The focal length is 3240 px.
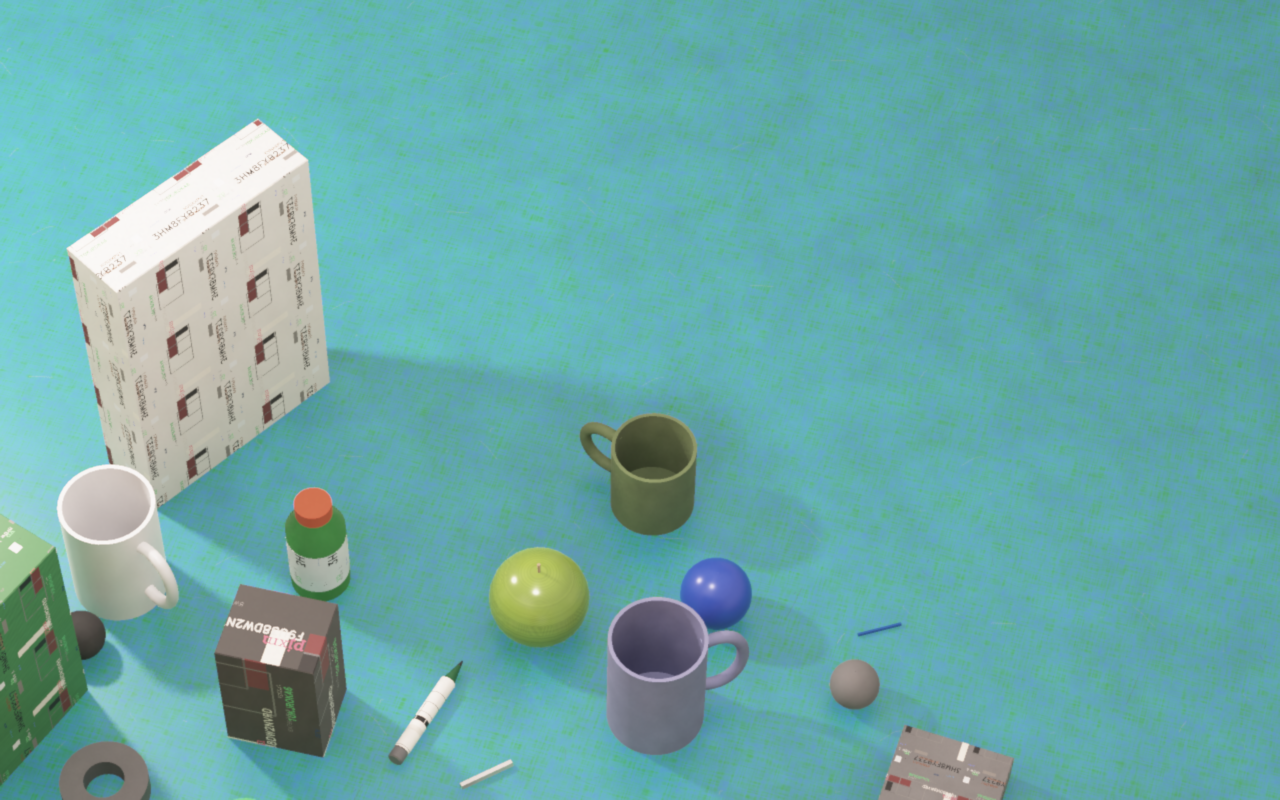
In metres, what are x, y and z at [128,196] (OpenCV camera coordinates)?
(-0.457, -0.182, 2.894)

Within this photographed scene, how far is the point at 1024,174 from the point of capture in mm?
2928

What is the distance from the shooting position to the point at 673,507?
2658mm

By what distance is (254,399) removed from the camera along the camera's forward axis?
2699 millimetres

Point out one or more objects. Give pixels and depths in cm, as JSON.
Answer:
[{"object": "bottle", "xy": [317, 546], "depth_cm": 257.8}, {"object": "mug", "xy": [648, 471], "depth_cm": 271.7}]

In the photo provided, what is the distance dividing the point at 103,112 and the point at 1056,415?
908 millimetres

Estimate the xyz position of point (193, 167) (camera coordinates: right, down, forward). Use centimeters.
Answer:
(-34.9, -18.2, 253.4)

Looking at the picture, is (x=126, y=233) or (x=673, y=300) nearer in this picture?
(x=126, y=233)

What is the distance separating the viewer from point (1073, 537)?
2.689 m

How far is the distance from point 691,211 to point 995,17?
0.376 metres

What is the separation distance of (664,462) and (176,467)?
405mm

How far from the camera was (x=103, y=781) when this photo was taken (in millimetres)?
2535

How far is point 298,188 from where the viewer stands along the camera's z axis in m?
2.556

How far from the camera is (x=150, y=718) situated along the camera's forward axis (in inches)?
101.17

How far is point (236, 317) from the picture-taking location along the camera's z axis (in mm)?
2603

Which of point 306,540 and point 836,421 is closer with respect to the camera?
point 306,540

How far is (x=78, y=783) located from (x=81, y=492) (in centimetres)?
23.7

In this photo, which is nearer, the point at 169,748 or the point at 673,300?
the point at 169,748
